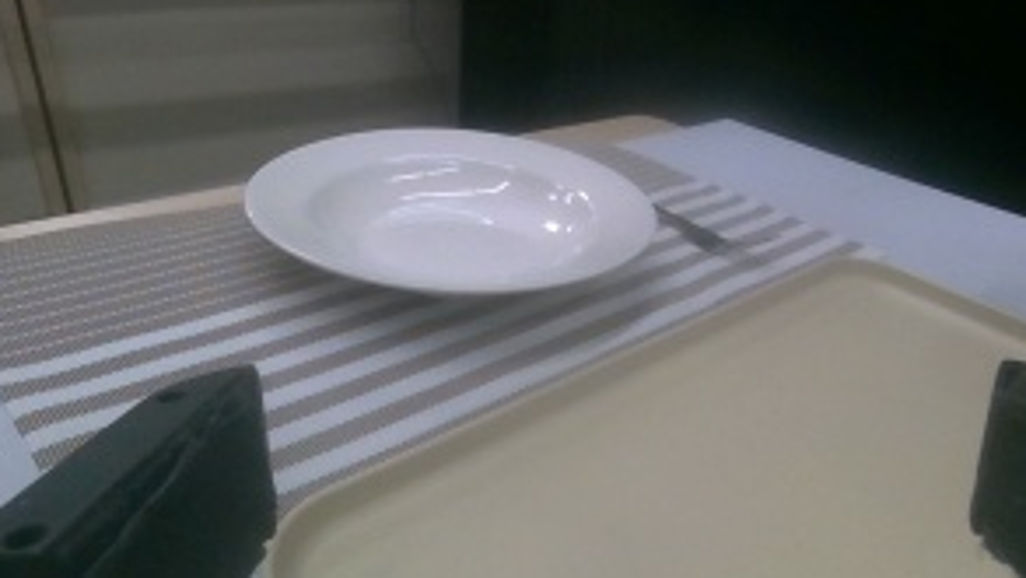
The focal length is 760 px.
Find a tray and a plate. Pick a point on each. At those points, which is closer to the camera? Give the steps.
Tray: pixel (667, 576), depth ≈ 24.2 cm
Plate: pixel (439, 211), depth ≈ 45.0 cm
Compare the depths: 24.2 < 45.0
Closer to the camera: tray
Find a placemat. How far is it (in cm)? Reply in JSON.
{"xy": [106, 310], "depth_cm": 34.1}
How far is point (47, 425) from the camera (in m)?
0.27
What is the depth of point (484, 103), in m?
1.59
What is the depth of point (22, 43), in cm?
122.2
